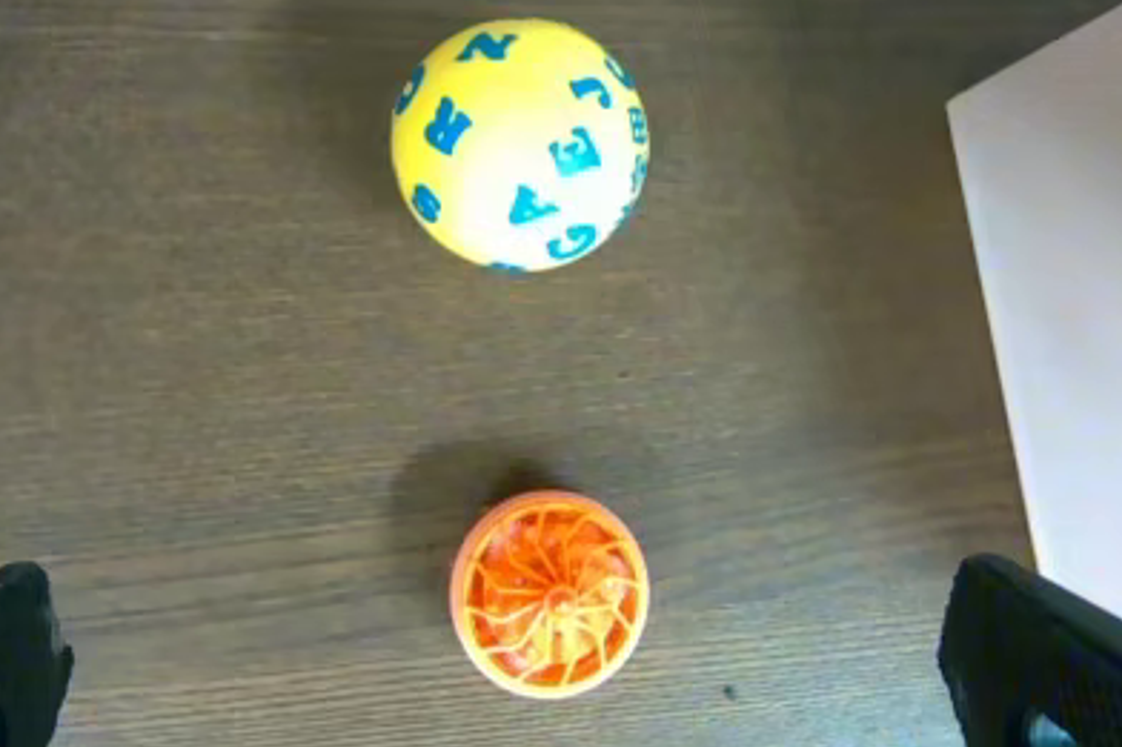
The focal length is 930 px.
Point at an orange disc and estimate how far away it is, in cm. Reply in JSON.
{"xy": [550, 576], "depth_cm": 23.7}
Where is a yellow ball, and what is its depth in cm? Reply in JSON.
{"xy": [519, 107], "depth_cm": 21.6}
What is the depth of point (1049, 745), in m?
0.082
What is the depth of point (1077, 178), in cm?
25.2
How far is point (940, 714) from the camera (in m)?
0.274
